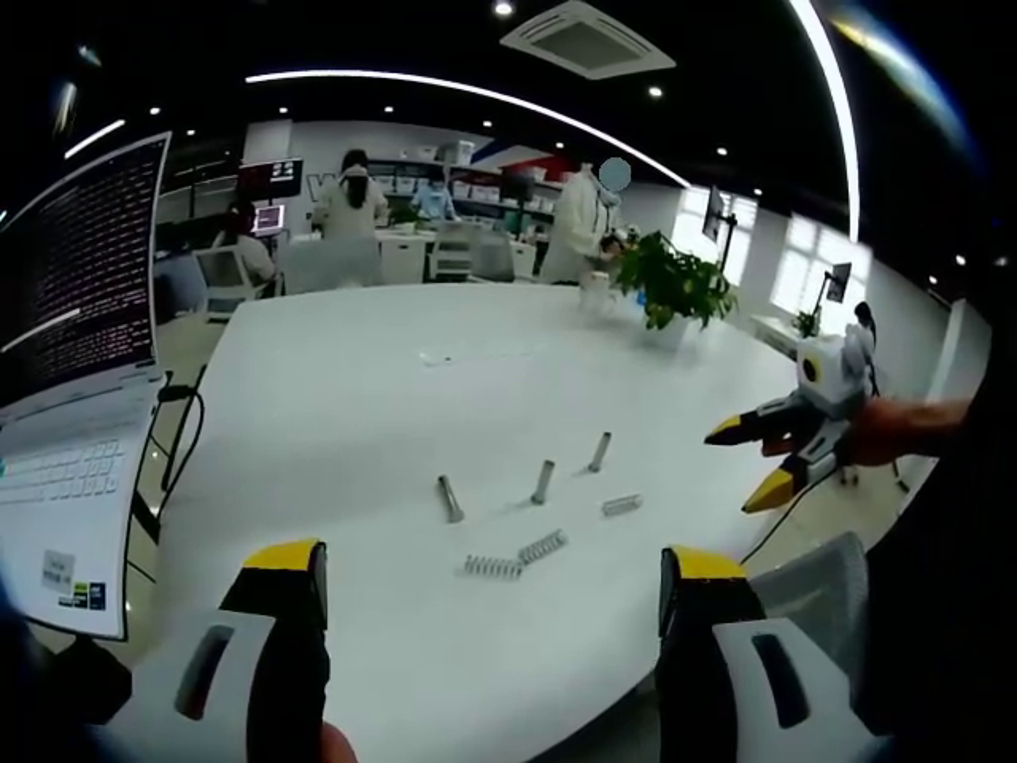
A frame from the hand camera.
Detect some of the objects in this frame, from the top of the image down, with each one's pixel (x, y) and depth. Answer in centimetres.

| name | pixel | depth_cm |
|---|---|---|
| computer monitor | [282, 178] | 209.6 |
| computer monitor | [515, 185] | 364.8 |
| computer monitor | [714, 213] | 163.3 |
| green potted plant | [402, 215] | 319.7 |
| computer monitor | [269, 220] | 225.9 |
| gray chair | [455, 242] | 282.8 |
| gray chair | [491, 253] | 263.6 |
| gray chair | [329, 264] | 113.9 |
| green potted plant | [679, 290] | 78.6 |
| metal spring | [625, 504] | 37.0 |
| metal spring | [555, 541] | 32.2 |
| metal spring | [504, 568] | 28.9 |

